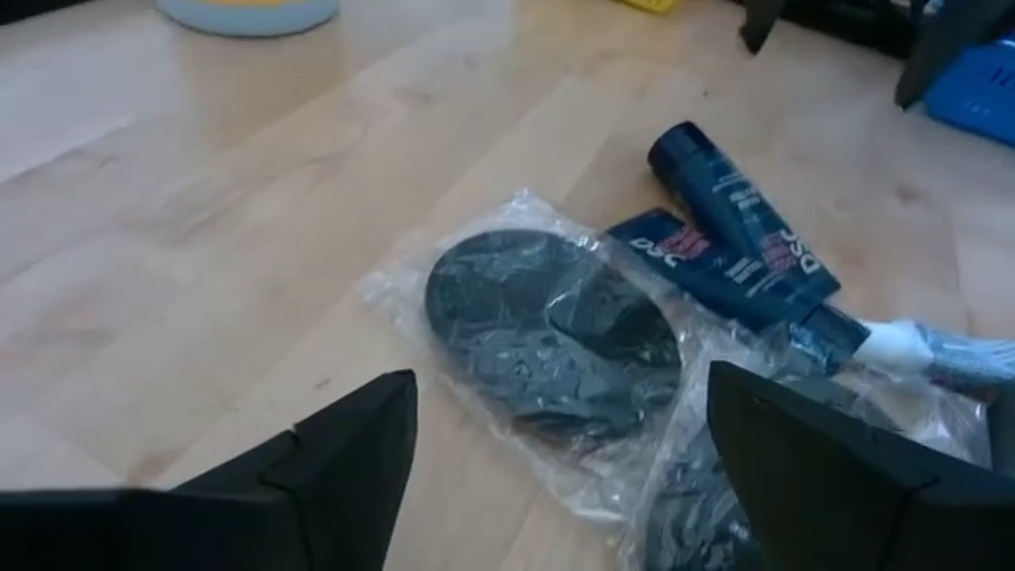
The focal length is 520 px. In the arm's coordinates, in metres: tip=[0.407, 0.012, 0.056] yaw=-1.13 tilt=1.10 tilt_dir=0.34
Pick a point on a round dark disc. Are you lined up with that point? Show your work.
Round dark disc: at (555, 333)
Going straight down, the gripper lands at: (509, 486)
Error right in the image ≈ 0.013 m
Error up in the image ≈ 0.047 m
Image right, in the arm's axes = (cos(yaw), sin(yaw)) = (cos(-1.13), sin(-1.13)) = (0.427, -0.904)
Image up, in the arm's axes = (-sin(yaw), cos(yaw)) = (0.904, 0.427)
Move = error right × image right + error up × image up = 0.013 × (0.427, -0.904) + 0.047 × (0.904, 0.427) = (0.048, 0.008) m
Target = tip + move = (0.407, 0.012) + (0.048, 0.008) = (0.455, 0.020) m
Length of the move = √(0.048² + 0.008²) = 0.049 m
Lined up (within 0.02 m)? 0.049 ≥ 0.02, so no
